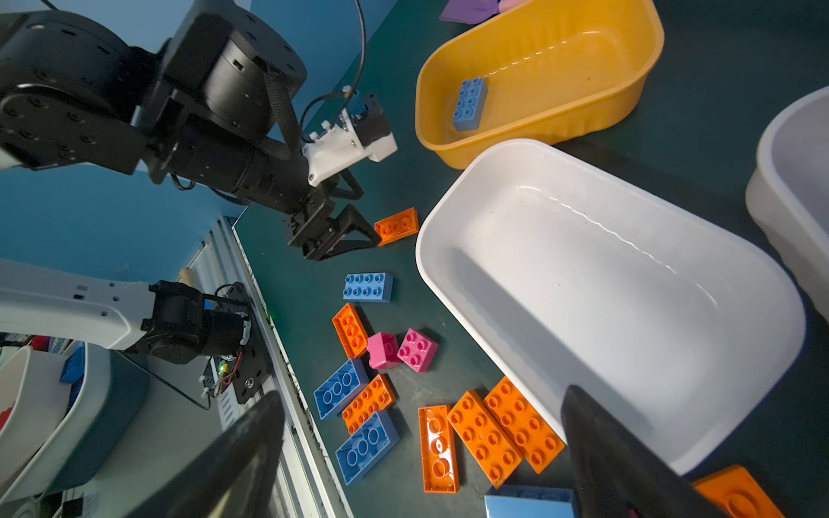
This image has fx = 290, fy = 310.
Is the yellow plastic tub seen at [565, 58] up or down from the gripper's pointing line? up
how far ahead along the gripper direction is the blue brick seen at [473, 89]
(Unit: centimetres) approximately 36.9 centimetres
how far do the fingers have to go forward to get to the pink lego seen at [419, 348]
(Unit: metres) approximately 0.164 metres
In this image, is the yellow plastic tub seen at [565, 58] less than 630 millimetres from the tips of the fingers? yes
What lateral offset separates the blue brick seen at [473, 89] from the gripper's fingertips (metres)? right 0.080 metres
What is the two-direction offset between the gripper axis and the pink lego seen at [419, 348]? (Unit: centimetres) right 0.5 centimetres, down 14.7 centimetres
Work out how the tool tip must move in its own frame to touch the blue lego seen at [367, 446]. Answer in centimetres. left 4.9 centimetres, down 22.3 centimetres, forward 11.4 centimetres
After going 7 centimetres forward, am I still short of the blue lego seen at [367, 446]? yes
